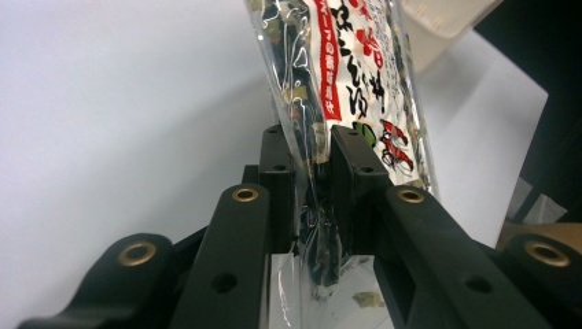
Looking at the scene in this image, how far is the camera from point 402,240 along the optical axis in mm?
66

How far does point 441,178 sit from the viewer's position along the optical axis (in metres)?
0.239

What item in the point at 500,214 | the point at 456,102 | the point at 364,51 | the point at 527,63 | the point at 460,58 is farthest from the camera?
the point at 527,63

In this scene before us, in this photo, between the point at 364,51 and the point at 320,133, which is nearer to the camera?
the point at 320,133

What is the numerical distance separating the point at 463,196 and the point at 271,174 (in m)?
0.212

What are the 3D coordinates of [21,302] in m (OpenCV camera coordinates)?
(-0.105, 0.054, 0.116)

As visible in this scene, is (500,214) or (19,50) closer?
(19,50)

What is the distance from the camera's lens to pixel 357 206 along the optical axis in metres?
0.086

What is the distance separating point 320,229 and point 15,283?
0.122 m

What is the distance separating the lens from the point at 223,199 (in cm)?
7.5

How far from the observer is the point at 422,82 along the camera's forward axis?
0.989 ft

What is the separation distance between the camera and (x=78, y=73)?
0.172 m

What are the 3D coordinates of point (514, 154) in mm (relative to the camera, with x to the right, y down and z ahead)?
(226, -11, 299)

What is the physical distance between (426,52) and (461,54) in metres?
0.148

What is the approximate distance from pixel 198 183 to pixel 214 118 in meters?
0.047

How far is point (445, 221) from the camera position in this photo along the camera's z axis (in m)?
0.068

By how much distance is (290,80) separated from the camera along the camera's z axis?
0.109 metres

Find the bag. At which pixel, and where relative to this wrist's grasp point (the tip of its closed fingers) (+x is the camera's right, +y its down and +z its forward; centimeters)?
[357,67], offset (2.4, -3.8, 2.2)
